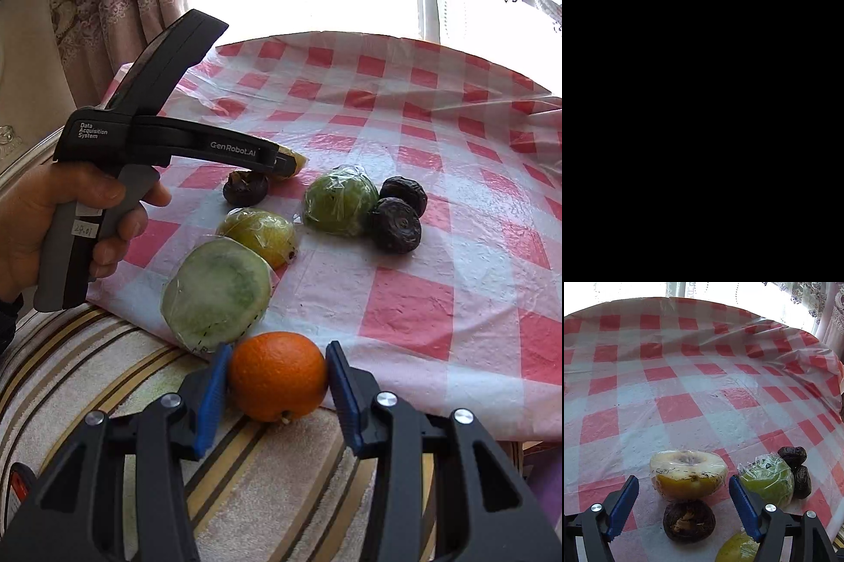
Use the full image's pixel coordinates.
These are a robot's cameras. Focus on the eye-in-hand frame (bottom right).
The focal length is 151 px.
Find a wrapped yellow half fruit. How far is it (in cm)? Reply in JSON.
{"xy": [688, 474], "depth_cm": 9.5}
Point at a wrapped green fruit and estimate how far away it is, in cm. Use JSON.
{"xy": [769, 483], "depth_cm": 11.4}
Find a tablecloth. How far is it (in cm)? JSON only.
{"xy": [634, 375], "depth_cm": 26.6}
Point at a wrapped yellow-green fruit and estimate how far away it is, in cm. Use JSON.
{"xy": [735, 561], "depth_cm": 8.2}
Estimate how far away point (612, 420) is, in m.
0.187
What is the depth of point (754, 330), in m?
0.380
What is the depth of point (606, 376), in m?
0.259
